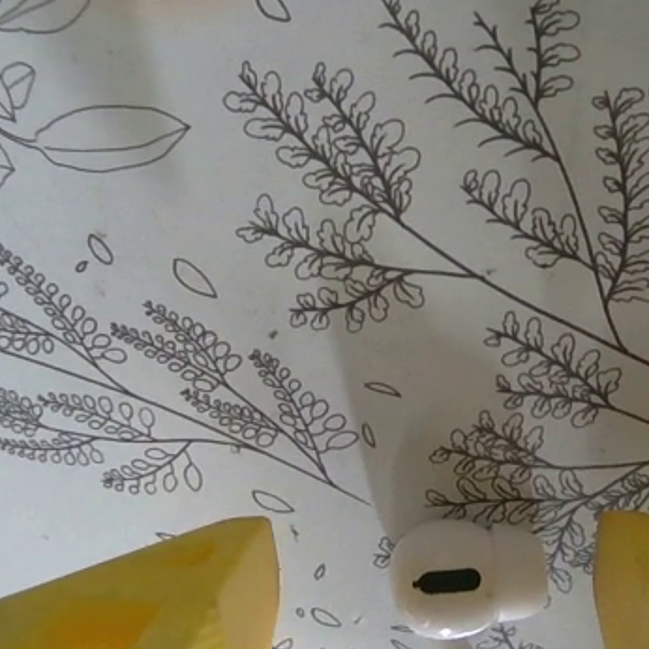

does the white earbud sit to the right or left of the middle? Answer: Right
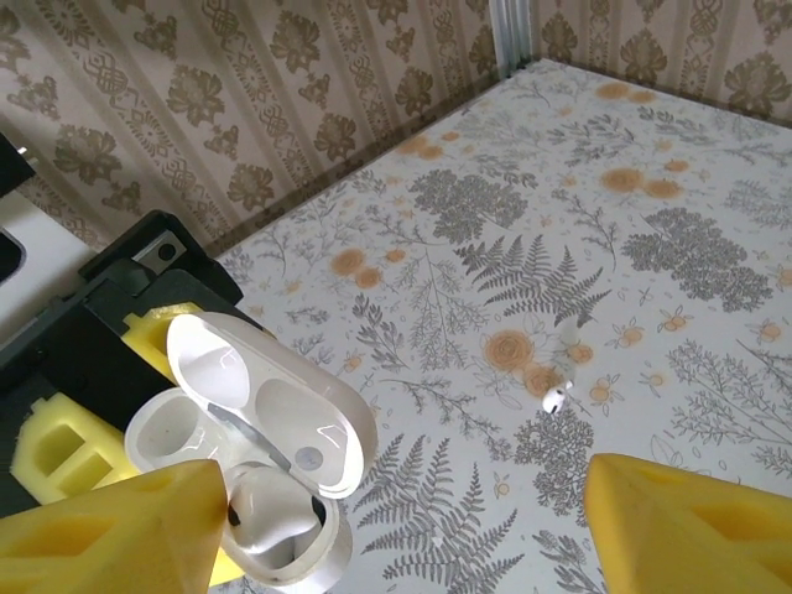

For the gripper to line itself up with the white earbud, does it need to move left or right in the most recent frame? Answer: Left
